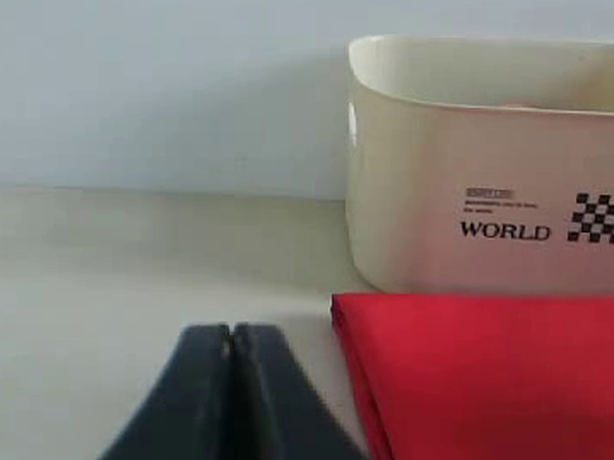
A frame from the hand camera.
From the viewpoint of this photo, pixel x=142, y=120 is 66.2 centimetres away.
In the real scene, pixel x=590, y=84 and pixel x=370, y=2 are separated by 18.3 centimetres, point to point.
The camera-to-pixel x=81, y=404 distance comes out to 44.7 centimetres.
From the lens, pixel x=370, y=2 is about 62.2 centimetres away.
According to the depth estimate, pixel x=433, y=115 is 50.3 centimetres from the camera.
